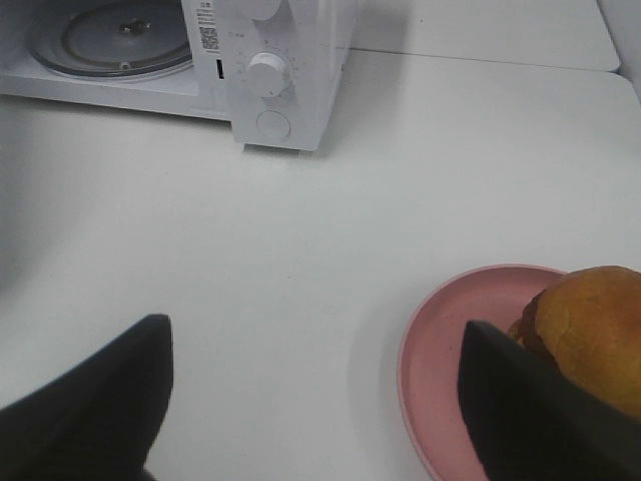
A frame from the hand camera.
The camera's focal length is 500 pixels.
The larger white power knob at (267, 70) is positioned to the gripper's left.
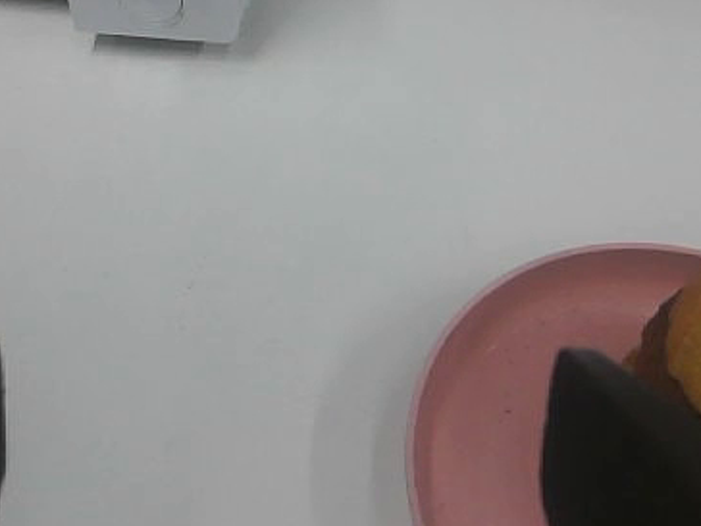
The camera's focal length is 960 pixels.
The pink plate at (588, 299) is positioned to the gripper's right.
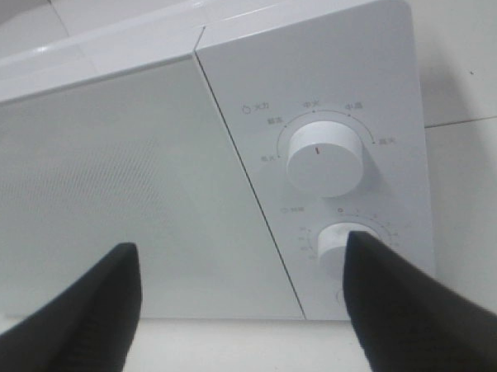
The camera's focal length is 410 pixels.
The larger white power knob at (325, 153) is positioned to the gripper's right.
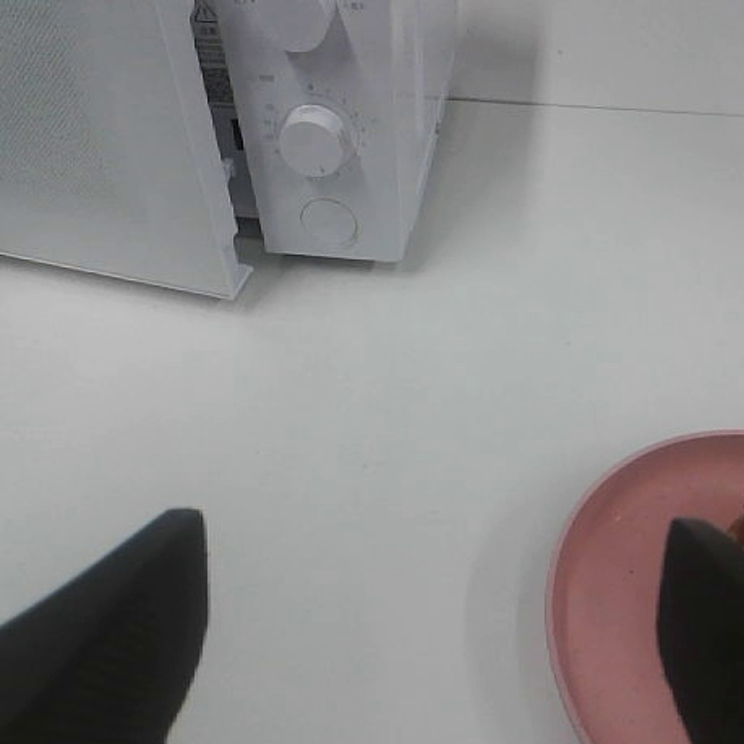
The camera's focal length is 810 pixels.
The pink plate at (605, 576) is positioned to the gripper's right.
